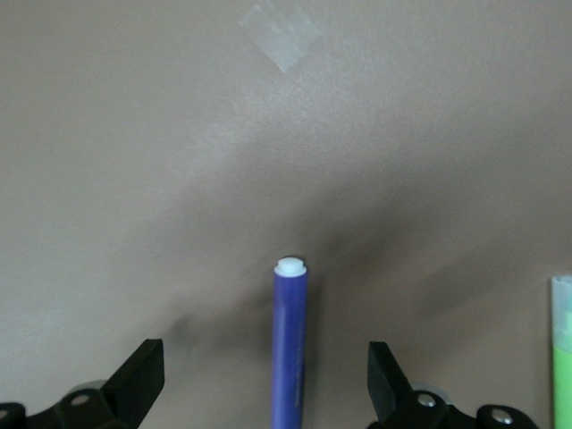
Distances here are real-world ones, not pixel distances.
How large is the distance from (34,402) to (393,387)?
0.188m

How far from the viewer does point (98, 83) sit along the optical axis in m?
0.154

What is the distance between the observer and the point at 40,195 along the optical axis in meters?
0.163

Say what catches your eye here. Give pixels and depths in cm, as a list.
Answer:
- purple pen (288,349): 16.4 cm

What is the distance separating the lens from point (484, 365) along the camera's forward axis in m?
0.172

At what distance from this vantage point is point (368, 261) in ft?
0.542

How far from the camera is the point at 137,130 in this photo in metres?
0.157

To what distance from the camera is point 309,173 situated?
15.8 centimetres

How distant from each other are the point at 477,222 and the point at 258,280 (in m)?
0.106

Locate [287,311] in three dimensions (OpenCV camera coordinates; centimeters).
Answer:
(-0.1, 4.3, 16.0)

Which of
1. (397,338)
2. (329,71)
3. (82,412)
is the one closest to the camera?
(82,412)

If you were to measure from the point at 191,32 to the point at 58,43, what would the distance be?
60 mm

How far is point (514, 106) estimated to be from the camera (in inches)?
5.95

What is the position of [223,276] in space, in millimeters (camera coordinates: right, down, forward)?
(-31, 28, 168)

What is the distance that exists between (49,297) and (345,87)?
17.6cm

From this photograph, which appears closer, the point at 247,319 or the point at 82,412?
the point at 82,412

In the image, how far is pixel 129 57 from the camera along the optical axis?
0.498ft

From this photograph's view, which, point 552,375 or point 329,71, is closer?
point 329,71
